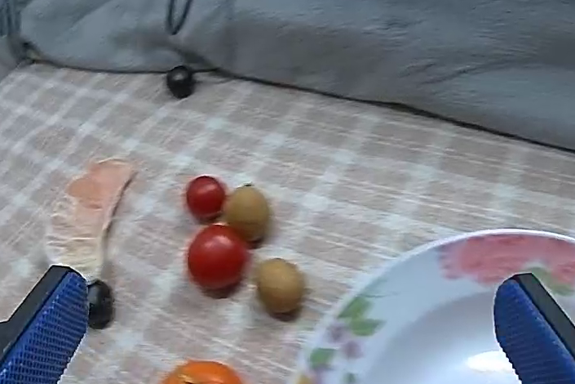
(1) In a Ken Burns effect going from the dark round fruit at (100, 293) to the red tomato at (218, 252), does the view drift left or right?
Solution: right
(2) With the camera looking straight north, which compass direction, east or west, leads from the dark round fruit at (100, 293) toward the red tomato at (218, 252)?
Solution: east
